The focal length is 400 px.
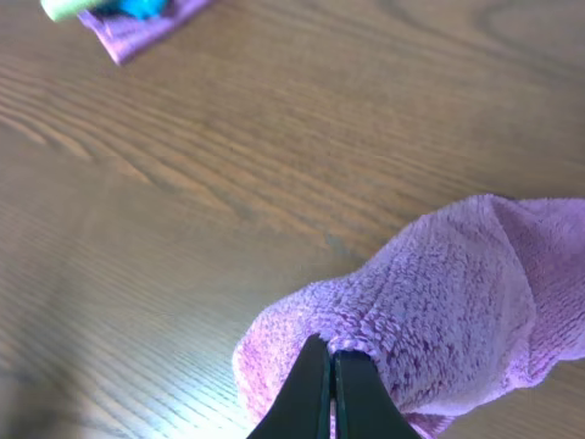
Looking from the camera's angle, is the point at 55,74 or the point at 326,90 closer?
the point at 326,90

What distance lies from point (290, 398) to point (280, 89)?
0.33m

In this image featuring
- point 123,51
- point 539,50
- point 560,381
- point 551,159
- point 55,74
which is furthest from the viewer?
point 55,74

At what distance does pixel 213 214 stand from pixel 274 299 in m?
0.09

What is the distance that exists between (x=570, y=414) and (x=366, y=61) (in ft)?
1.00

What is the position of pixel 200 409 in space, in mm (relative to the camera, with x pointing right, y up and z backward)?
(-65, -136, -289)

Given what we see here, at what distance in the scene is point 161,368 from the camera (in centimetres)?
30.5

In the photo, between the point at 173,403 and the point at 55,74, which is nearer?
the point at 173,403

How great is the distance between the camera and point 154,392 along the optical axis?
0.988ft

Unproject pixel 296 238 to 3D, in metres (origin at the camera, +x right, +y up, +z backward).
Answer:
(0.004, -0.015, -0.311)

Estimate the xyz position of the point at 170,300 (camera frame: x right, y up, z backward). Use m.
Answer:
(-0.095, -0.064, -0.321)

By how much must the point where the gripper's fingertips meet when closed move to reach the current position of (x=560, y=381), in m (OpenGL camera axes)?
(0.162, -0.068, -0.141)

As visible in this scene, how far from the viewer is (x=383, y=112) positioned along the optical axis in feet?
1.07

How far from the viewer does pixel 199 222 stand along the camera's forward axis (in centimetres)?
33.6

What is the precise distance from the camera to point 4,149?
417mm

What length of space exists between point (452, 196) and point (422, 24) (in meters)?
0.17

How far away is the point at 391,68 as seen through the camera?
33.8 centimetres

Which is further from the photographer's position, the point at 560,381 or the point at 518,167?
the point at 518,167

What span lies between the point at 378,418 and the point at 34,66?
1.709 feet

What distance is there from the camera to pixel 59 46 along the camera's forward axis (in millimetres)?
448

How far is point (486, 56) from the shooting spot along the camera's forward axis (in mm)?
319

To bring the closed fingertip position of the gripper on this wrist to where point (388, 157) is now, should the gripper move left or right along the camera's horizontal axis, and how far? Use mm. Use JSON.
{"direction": "right", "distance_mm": 69}

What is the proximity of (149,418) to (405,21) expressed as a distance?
1.277 feet

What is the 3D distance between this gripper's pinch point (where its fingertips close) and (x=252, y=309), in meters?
0.21

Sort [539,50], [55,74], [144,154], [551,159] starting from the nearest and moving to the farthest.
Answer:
[551,159] < [539,50] < [144,154] < [55,74]

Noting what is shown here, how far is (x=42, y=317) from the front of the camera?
345mm

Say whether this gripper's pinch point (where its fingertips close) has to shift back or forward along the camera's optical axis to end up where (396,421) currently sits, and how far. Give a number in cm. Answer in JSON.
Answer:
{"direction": "back", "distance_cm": 3.6}
